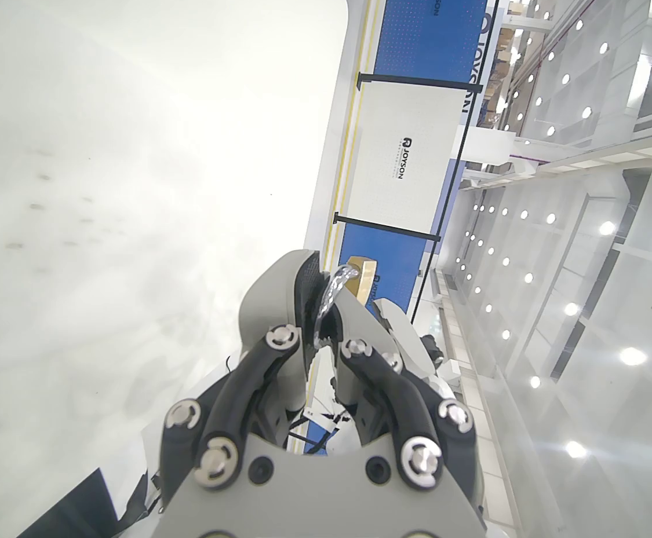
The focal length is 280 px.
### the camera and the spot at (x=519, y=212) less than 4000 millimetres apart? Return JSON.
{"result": false}

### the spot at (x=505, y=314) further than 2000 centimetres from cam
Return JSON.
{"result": false}

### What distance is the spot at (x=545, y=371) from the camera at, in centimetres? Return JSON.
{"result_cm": 728.8}

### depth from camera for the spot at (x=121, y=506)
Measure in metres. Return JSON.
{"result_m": 0.658}

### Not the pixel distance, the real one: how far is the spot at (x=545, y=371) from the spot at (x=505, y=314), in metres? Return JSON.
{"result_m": 2.140}

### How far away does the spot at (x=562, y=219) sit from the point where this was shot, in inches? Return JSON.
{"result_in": 308.6}

